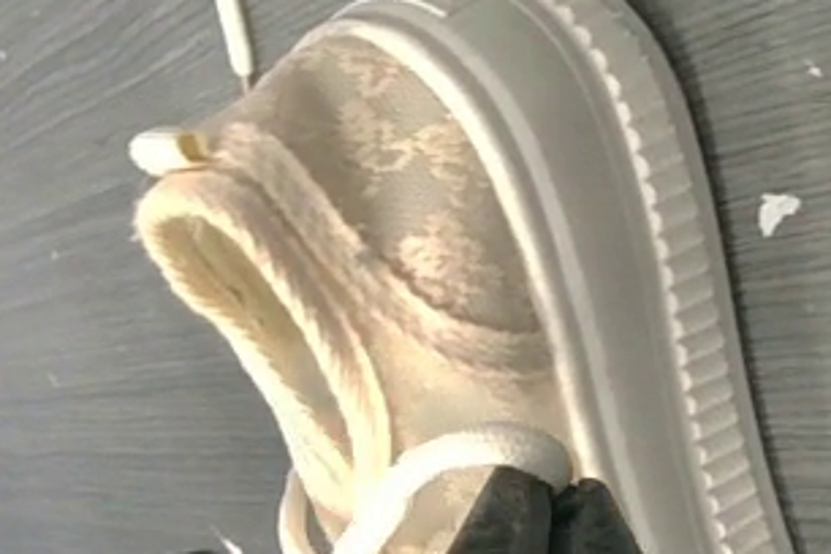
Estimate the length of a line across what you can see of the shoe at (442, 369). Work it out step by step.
Physical span ~ 8.4 cm
Edges: (275, 411), (729, 300)
Span in pixels = sqrt((729 - 275)**2 + (411 - 300)**2) = 467 px
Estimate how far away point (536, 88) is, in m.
0.19
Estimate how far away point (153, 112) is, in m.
0.35
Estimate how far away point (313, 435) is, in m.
0.20
